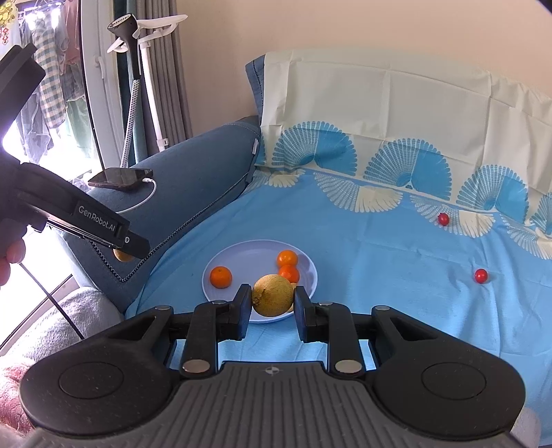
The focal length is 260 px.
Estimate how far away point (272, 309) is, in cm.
12.8
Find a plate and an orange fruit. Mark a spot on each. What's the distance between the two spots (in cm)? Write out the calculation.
Plate: at (250, 260), depth ~ 48.5 cm
Orange fruit: at (221, 276), depth ~ 42.3 cm
Gap across the image ~ 4.8 cm
Depth gap = 48.5 - 42.3 = 6.2 cm
Total distance = sqrt(gap across the image**2 + depth gap**2) = sqrt(4.8**2 + 6.2**2) = 7.8 cm
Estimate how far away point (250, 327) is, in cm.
37.2
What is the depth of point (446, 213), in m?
0.569
